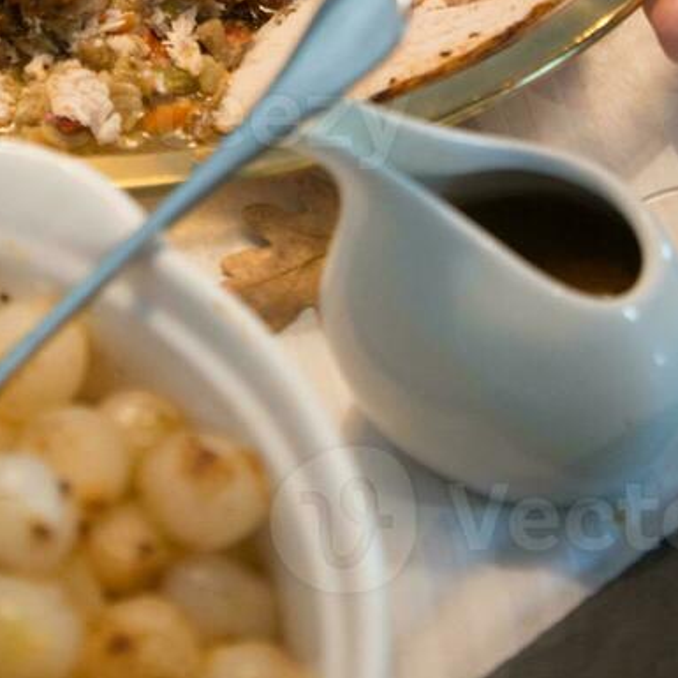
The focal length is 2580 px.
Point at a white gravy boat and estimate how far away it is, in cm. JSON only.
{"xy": [499, 310], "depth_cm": 57.0}
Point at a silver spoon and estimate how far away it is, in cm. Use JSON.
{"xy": [268, 124], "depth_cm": 55.0}
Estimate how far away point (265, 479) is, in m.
0.500
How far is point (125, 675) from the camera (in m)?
0.486
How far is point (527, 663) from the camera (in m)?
0.595
